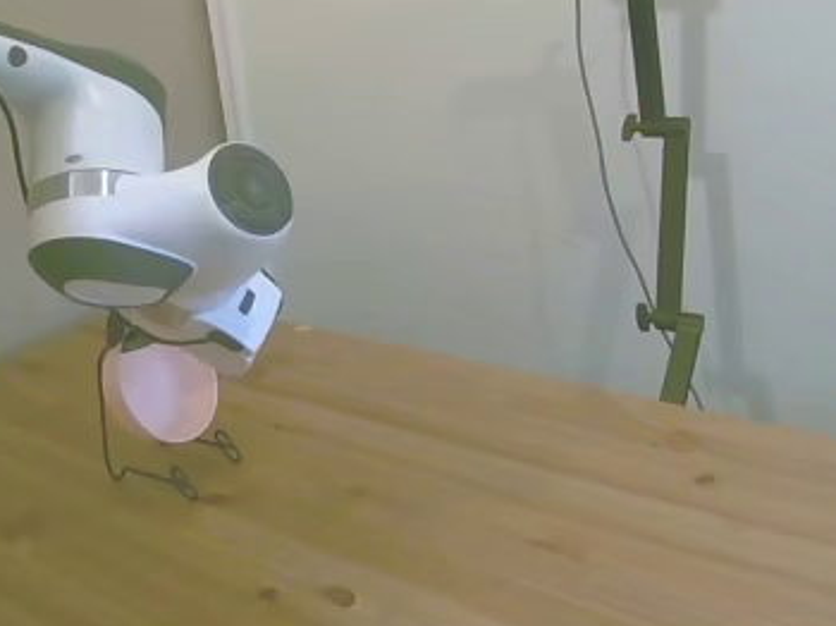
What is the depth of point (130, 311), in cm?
80.6
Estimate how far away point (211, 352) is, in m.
0.81
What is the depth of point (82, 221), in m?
0.61
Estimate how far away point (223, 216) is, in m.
0.61
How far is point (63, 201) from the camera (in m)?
0.62
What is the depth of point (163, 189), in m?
0.62
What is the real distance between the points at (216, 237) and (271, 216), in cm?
4.0
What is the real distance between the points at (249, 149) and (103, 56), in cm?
12.5
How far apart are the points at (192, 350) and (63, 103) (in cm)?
26.9
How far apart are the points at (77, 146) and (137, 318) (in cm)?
22.6
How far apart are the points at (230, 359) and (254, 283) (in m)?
0.08
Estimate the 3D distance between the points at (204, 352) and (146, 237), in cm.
22.3
